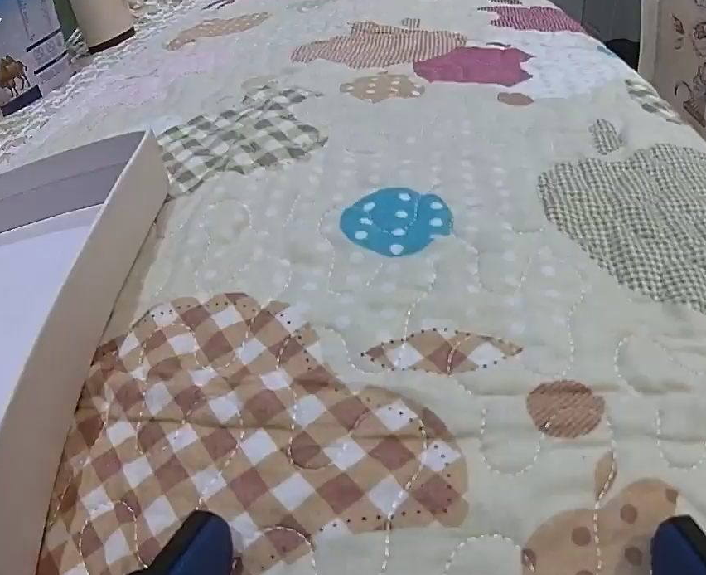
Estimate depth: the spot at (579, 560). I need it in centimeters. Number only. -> 9.3
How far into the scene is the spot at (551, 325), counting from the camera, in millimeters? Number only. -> 143
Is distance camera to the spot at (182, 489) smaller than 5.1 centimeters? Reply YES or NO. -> NO.
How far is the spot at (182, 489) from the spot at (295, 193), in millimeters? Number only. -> 128
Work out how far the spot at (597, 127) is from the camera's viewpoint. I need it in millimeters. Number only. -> 233
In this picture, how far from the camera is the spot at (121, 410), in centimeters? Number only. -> 14.1
